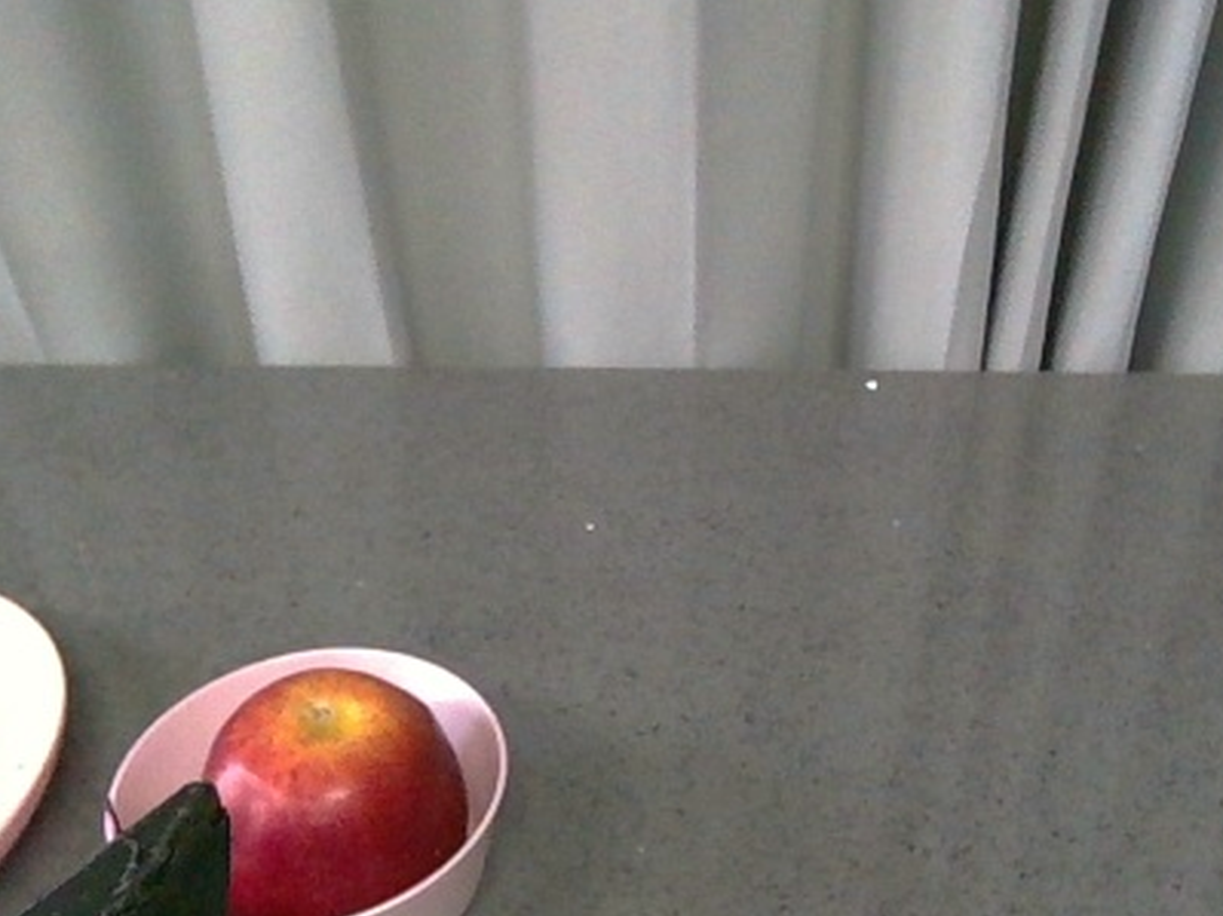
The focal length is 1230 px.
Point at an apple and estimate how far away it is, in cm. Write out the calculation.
Pixel: (335, 773)
Edge pixels: (315, 668), (356, 910)
Size in pixels = sqrt((356 - 315)**2 + (910 - 668)**2) = 245 px
True size ~ 7.0 cm
Distance = focal length * true size / size in pixels = 1230 * 7.0 / 245 = 35.1 cm
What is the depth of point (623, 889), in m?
0.390
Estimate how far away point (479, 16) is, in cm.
62.2
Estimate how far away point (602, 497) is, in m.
0.597
